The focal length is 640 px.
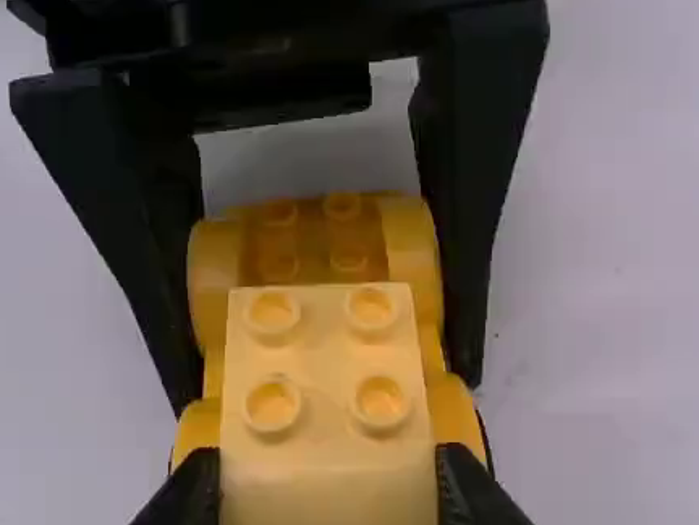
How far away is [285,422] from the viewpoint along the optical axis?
9.4 centimetres

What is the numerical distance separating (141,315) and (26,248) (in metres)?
0.08

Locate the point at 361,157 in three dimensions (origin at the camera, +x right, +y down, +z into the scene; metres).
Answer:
(0.004, -0.033, 0.201)

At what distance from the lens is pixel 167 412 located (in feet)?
0.51

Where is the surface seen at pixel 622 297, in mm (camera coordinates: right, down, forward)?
(71, 9, 167)

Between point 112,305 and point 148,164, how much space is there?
0.06m

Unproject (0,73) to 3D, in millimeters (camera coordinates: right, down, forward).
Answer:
(-135, -73, 238)

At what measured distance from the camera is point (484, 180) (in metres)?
0.12

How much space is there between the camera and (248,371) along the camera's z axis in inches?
4.06

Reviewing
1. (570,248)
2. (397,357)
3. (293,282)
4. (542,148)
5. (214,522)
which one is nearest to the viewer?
(214,522)

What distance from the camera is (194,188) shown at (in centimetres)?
16.2

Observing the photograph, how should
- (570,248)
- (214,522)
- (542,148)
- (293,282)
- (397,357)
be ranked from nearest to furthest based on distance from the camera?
(214,522) < (397,357) < (293,282) < (570,248) < (542,148)

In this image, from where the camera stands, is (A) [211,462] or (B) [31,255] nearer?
(A) [211,462]

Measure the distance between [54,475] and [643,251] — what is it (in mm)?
161

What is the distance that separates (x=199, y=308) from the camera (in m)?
0.14

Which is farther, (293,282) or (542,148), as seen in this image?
(542,148)

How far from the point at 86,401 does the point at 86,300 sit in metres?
0.03

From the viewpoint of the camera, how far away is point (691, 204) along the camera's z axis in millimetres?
182

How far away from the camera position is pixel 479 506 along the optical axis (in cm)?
7.3

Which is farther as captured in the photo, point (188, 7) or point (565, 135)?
point (565, 135)

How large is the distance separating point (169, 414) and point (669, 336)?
0.412ft

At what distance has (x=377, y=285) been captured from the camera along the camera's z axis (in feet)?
0.37
